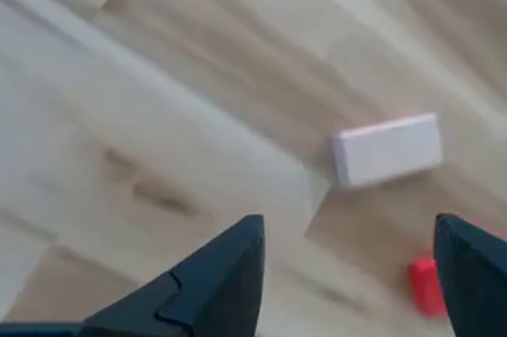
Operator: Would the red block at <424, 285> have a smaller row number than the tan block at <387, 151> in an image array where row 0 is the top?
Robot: No.
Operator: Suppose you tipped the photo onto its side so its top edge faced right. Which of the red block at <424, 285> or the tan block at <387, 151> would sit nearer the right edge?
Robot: The tan block.
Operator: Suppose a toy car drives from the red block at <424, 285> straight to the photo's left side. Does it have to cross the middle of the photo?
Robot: Yes.
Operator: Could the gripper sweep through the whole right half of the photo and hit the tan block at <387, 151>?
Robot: Yes.
